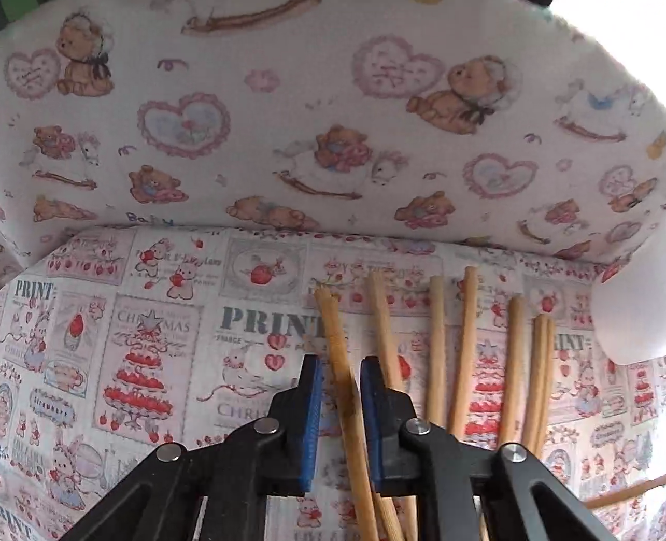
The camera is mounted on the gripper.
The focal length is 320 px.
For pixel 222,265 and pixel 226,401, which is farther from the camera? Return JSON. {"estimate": "pixel 222,265"}
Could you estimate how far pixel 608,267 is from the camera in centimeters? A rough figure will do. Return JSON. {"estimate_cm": 19}
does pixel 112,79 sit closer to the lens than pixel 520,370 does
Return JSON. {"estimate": true}
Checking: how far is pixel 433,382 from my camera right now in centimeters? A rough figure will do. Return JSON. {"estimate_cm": 14}
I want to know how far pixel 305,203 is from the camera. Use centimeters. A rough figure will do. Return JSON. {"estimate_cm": 15}
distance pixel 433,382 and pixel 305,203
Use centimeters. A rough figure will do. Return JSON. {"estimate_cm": 10}
